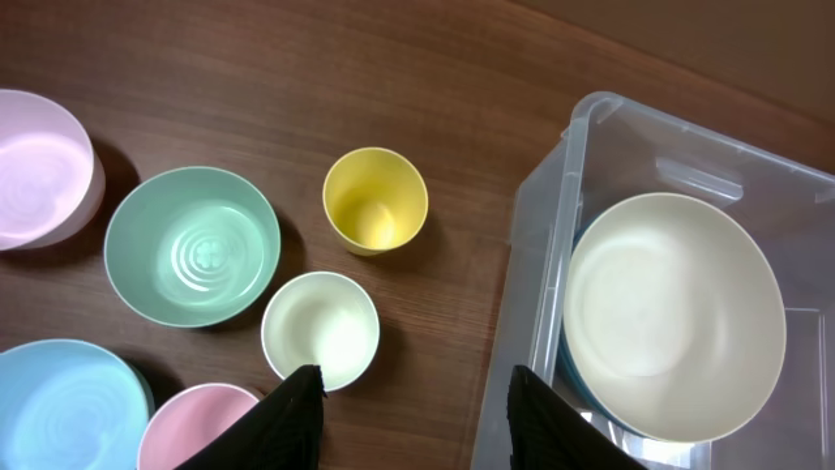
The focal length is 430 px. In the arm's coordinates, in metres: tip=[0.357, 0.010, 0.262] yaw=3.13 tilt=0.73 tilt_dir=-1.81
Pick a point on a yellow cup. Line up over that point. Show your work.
Yellow cup: pixel (375, 196)
Where the gripper would land: (353, 356)
Offset right in the image ≈ 0.014 m
Offset up in the image ≈ 0.138 m
Image right, in the arm's axes = (cos(yaw), sin(yaw)) = (cos(3.13), sin(3.13)) = (-1.000, 0.012)
Image up, in the arm's axes = (-sin(yaw), cos(yaw)) = (-0.012, -1.000)
Move = offset right × image right + offset up × image up = 0.014 × (-1.000, 0.012) + 0.138 × (-0.012, -1.000) = (-0.016, -0.138) m
New position = tip + move = (0.357, 0.010) + (-0.016, -0.138) = (0.341, -0.128) m
Distance to move = √((-0.016)² + (-0.138)²) = 0.139 m
Lined up already (within 0.02 m)? 0.139 ≥ 0.02, so no
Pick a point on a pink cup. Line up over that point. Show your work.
Pink cup: pixel (50, 165)
Where the gripper would land: (353, 356)
Offset right in the image ≈ -0.252 m
Offset up in the image ≈ 0.147 m
Image right, in the arm's axes = (cos(yaw), sin(yaw)) = (cos(3.13), sin(3.13)) = (-1.000, 0.012)
Image up, in the arm's axes = (-sin(yaw), cos(yaw)) = (-0.012, -1.000)
Move = offset right × image right + offset up × image up = -0.252 × (-1.000, 0.012) + 0.147 × (-0.012, -1.000) = (0.250, -0.150) m
New position = tip + move = (0.357, 0.010) + (0.250, -0.150) = (0.607, -0.140) m
Distance to move = √(0.250² + (-0.150)²) = 0.292 m
Lined up already (within 0.02 m)? 0.292 ≥ 0.02, so no
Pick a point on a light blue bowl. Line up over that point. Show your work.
Light blue bowl: pixel (76, 406)
Where the gripper would land: (353, 356)
Offset right in the image ≈ -0.200 m
Offset up in the image ≈ -0.039 m
Image right, in the arm's axes = (cos(yaw), sin(yaw)) = (cos(3.13), sin(3.13)) = (-1.000, 0.012)
Image up, in the arm's axes = (-sin(yaw), cos(yaw)) = (-0.012, -1.000)
Move = offset right × image right + offset up × image up = -0.200 × (-1.000, 0.012) + (-0.039) × (-0.012, -1.000) = (0.200, 0.037) m
New position = tip + move = (0.357, 0.010) + (0.200, 0.037) = (0.557, 0.047) m
Distance to move = √(0.200² + 0.037²) = 0.203 m
Lined up already (within 0.02 m)? 0.203 ≥ 0.02, so no
